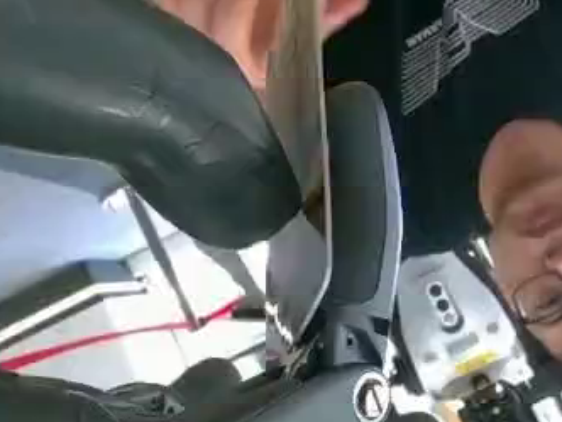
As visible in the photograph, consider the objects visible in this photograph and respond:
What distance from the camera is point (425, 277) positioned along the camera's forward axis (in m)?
1.833

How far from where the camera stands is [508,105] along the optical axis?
0.836 meters

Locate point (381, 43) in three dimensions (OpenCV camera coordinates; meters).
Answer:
(0.119, -0.196, 0.870)

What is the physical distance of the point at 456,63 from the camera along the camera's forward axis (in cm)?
85.2

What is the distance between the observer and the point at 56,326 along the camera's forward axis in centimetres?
493.1

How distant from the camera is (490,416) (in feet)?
6.115

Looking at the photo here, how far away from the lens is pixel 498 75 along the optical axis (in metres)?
0.841

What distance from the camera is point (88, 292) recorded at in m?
4.939

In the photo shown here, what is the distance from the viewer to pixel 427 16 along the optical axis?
0.863m

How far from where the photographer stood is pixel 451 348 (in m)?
1.785
